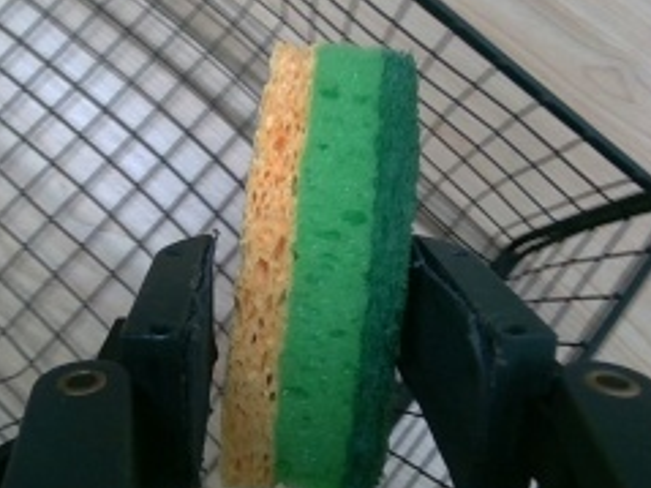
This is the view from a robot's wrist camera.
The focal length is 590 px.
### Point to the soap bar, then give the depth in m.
soap bar not visible

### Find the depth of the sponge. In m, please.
0.080

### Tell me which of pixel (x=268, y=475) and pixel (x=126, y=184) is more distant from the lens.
pixel (x=126, y=184)

